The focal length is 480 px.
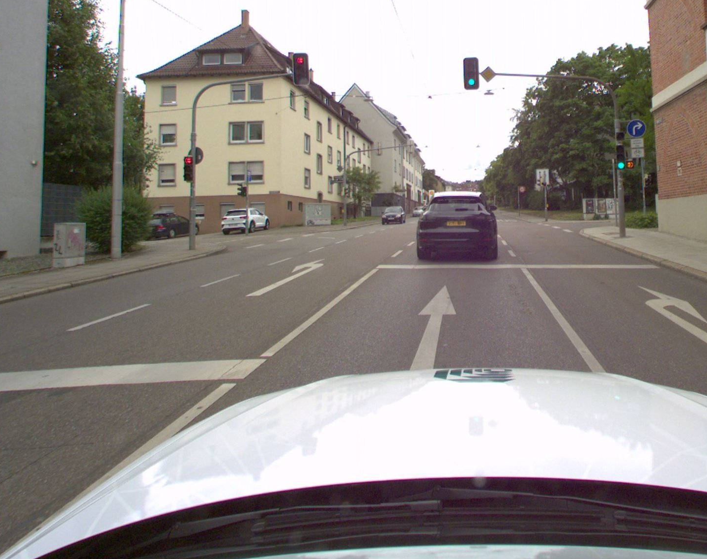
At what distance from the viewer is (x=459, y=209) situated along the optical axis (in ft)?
34.6

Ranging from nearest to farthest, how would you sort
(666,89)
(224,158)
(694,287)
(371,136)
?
1. (694,287)
2. (666,89)
3. (224,158)
4. (371,136)

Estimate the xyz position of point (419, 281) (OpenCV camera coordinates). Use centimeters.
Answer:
(122, 5, 864)

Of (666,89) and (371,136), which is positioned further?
(371,136)

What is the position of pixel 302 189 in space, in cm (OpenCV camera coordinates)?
(-385, -717, 3971)

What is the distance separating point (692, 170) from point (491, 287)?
874 centimetres

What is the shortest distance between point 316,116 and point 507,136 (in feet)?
83.6

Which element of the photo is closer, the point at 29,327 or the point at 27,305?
the point at 29,327

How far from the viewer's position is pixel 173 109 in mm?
36929

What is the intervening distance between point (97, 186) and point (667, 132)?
20.4 meters

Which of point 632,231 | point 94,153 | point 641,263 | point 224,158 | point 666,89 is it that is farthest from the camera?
point 224,158

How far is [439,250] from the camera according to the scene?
1077 cm

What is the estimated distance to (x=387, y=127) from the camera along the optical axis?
209 feet

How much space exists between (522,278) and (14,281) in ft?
34.9

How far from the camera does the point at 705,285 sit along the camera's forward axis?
6.97m

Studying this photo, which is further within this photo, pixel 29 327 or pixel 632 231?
pixel 632 231

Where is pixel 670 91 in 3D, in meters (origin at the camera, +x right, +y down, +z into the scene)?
(9.75, -5.59, 12.34)

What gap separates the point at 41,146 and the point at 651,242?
1845cm

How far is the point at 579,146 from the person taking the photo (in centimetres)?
3288

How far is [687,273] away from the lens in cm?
811

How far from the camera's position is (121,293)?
33.3 feet

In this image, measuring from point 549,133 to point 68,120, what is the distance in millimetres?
31924

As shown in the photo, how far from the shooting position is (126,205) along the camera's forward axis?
54.1 feet
